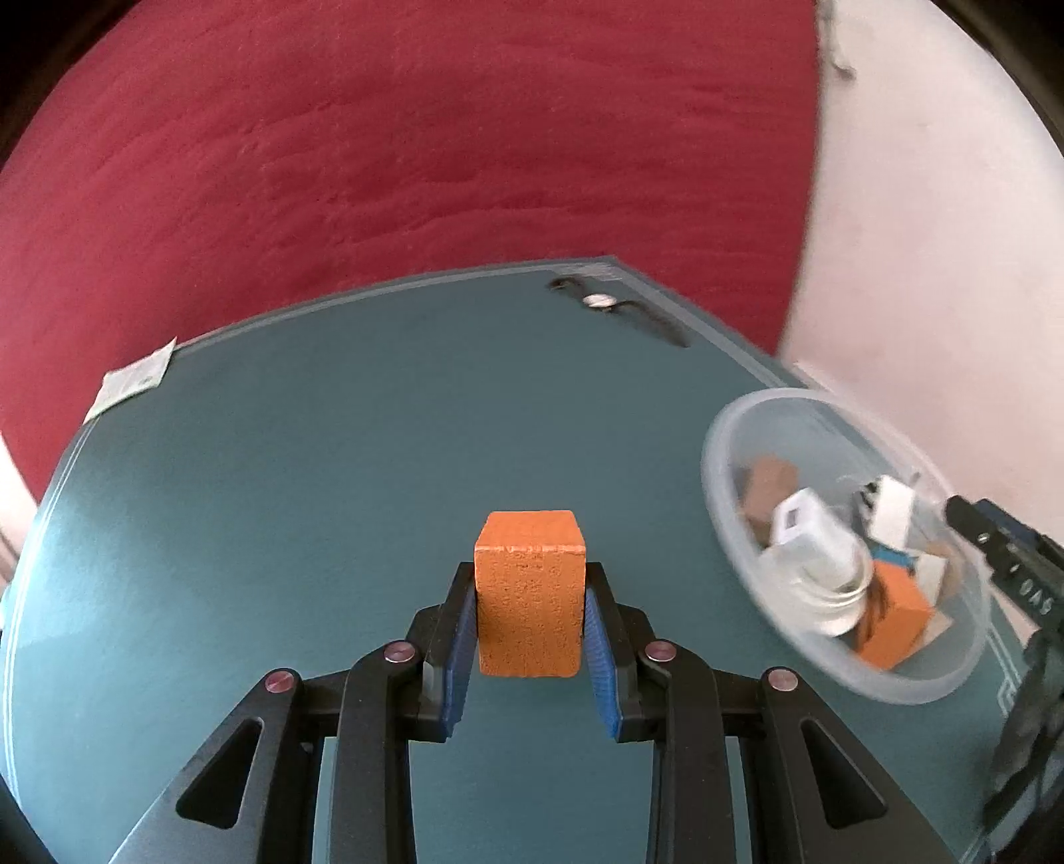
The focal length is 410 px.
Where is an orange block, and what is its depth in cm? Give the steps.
Location: (530, 559)
Endpoints: (477, 593), (584, 593)
Size in pixels = 584 - 477 = 107 px
Physical size ≈ 2.8 cm
Depth = focal length × physical size / size in pixels = 410 × 2.8 / 107 = 10.7 cm
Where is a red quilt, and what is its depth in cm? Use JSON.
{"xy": [400, 136], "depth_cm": 35.0}
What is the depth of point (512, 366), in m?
0.311
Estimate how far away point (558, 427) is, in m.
0.259
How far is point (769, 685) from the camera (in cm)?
6.2
